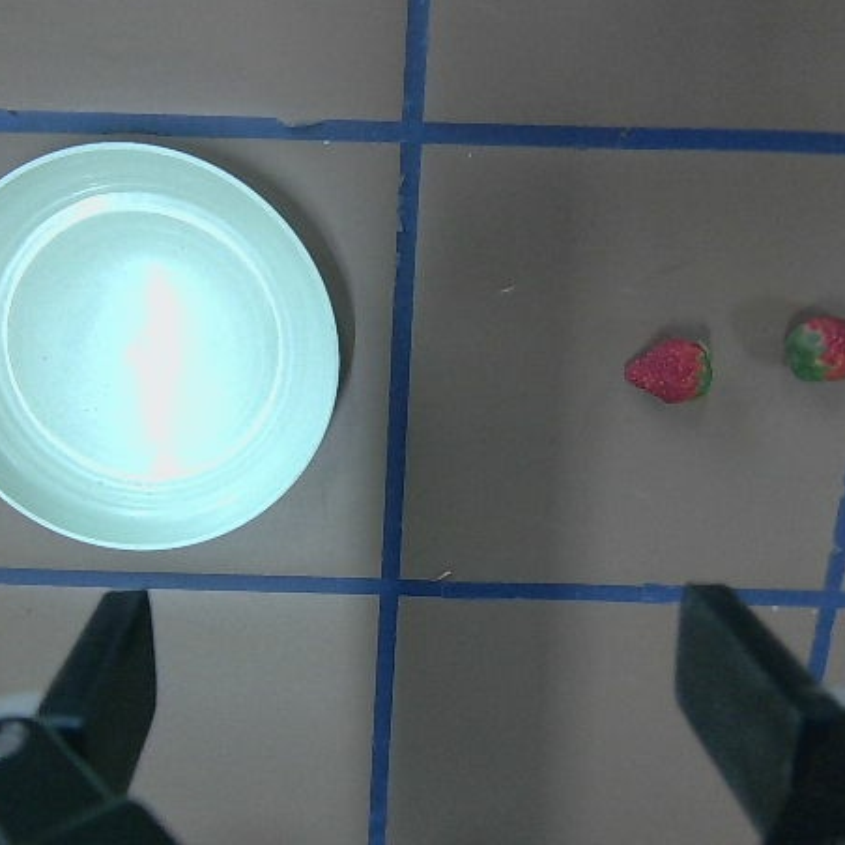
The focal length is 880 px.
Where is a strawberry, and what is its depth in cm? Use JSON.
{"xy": [675, 369], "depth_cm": 41.2}
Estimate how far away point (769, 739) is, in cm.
11.3
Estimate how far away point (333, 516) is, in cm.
46.0
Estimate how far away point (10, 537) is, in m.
0.465
